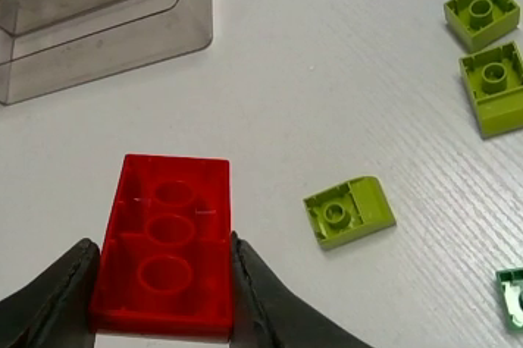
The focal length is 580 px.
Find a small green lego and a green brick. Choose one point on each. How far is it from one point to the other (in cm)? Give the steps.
Small green lego: pixel (350, 210), depth ≈ 36.9 cm
Green brick: pixel (503, 99), depth ≈ 33.6 cm
Offset across the image ≈ 10.5 cm
Depth offset = 36.9 - 33.6 = 3.3 cm
Total distance = √(offset across the image² + depth offset²) = √(10.5² + 3.3²) = 11.0 cm
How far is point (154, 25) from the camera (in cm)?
44.2
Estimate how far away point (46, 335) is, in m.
0.09
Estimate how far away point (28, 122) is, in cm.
54.5
